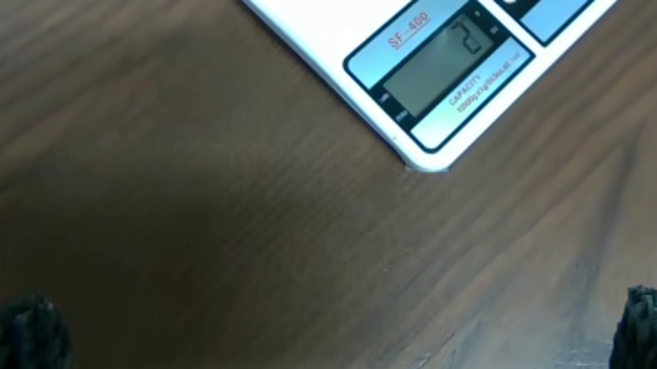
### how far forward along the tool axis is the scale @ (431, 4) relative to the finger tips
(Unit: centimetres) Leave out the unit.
19

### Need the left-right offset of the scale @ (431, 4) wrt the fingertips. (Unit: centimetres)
right: 4

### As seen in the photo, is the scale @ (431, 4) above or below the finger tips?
above

